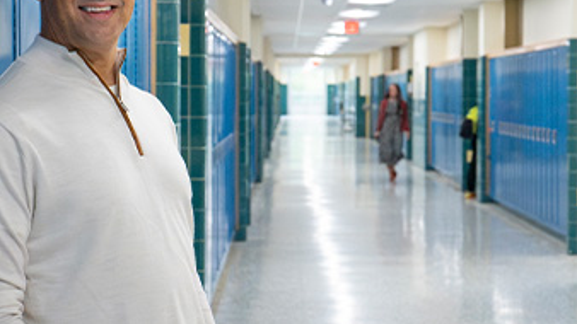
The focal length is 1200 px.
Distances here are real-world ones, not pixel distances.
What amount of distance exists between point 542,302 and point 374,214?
5.59 meters

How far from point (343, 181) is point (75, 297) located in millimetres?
16386

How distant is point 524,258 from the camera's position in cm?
1011

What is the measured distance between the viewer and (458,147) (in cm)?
1730

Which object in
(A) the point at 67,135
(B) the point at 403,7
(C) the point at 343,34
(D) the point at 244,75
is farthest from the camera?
(C) the point at 343,34

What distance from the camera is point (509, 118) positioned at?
1364cm

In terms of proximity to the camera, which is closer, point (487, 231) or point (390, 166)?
point (487, 231)

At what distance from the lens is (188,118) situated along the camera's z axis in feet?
22.7

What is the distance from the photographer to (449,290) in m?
8.30

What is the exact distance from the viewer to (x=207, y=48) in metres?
7.21

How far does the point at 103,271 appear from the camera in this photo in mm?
1704

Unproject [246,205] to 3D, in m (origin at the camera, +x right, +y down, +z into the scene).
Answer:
(-0.40, 0.42, 11.63)

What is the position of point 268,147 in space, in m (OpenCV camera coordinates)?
(-0.40, -0.29, 24.37)

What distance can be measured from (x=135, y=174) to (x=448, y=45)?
736 inches

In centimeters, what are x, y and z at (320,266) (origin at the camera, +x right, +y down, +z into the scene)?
(25, 82, 941)

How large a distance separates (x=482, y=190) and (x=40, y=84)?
1382cm

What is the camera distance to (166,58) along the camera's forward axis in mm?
5279

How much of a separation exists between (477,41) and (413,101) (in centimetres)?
606

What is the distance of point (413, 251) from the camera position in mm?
10303

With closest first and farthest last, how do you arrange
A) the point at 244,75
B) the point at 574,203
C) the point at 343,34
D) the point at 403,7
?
the point at 574,203
the point at 244,75
the point at 403,7
the point at 343,34

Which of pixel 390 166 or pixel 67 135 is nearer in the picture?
pixel 67 135

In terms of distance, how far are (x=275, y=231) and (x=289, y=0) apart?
5.58 meters

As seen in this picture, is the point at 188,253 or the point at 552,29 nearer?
the point at 188,253
